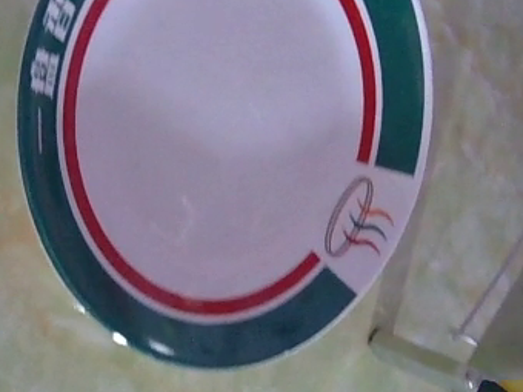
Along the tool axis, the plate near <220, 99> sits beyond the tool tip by 16.0 cm.
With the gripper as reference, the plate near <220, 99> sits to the right.
